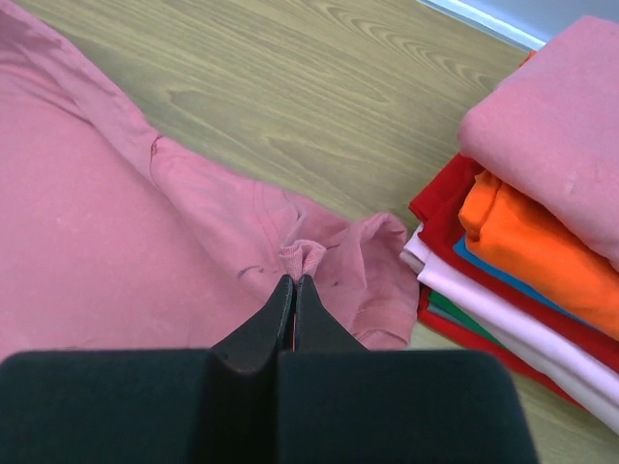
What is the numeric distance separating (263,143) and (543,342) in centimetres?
27.9

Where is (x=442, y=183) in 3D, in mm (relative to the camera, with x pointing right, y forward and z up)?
(102, 298, 40)

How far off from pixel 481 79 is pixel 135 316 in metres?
0.41

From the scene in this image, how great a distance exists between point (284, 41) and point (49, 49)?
219 mm

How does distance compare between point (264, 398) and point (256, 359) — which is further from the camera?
point (256, 359)

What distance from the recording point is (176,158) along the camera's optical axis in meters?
0.32

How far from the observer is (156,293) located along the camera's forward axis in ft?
1.03

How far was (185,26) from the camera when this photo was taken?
387 millimetres

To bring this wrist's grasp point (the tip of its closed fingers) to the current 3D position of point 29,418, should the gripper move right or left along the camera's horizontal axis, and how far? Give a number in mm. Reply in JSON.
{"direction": "left", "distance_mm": 17}

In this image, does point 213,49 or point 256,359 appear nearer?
point 256,359

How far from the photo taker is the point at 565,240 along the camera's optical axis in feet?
0.69

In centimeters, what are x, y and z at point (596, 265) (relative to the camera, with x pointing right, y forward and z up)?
(15.4, 20.4, -1.7)

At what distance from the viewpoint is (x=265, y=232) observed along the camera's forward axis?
0.30 metres

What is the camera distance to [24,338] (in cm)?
29.7

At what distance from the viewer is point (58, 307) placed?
1.001 ft

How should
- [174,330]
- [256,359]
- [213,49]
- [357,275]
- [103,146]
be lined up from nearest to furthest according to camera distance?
[256,359] < [357,275] < [174,330] < [103,146] < [213,49]

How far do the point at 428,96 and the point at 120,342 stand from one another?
1.209 feet

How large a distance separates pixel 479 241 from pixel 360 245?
112 mm

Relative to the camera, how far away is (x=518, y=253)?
21.2 centimetres

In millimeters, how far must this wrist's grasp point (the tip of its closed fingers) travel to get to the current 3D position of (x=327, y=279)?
149

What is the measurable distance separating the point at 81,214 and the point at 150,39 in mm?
191

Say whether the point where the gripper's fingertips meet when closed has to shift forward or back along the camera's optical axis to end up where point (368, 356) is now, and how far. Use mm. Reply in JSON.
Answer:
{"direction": "back", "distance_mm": 115}

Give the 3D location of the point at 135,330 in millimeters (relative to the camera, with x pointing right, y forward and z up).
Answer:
(-143, 306, -78)

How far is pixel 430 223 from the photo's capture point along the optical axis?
27.5cm

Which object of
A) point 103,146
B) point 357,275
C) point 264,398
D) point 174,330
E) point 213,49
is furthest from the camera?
point 213,49

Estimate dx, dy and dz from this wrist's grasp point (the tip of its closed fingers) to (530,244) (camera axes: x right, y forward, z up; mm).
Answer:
(128, 61, 14)
